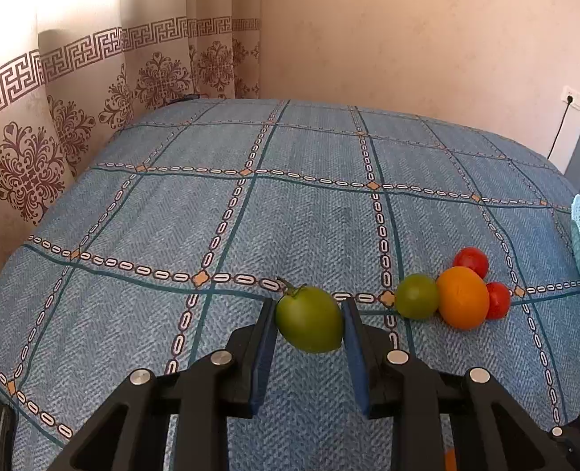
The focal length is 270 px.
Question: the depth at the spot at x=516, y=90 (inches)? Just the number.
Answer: 30.5

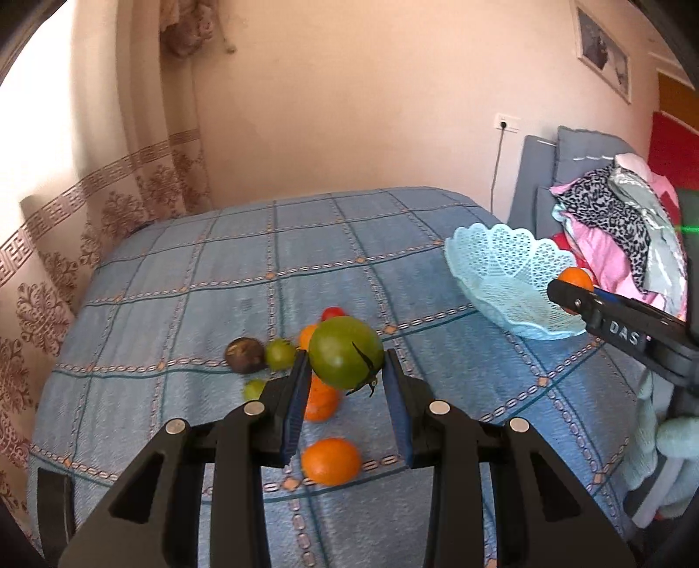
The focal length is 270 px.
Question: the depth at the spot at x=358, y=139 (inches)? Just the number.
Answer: 42.0

